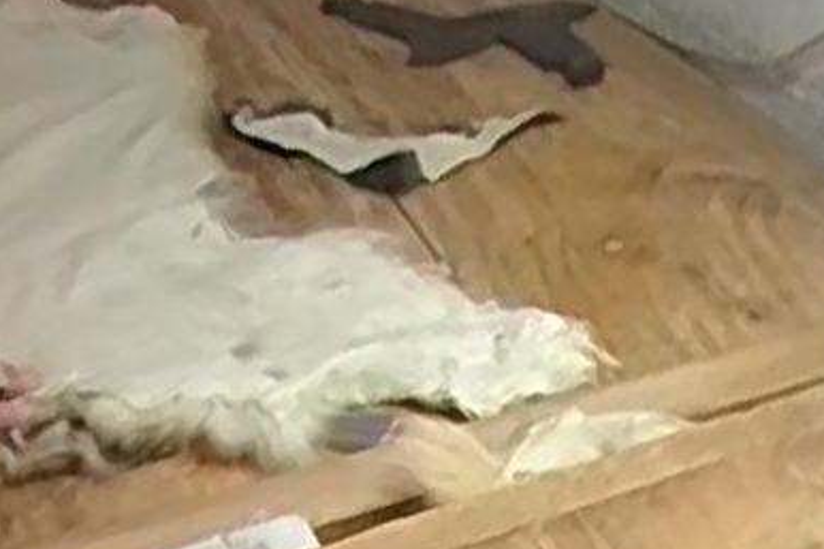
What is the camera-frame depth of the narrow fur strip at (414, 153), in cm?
109.8
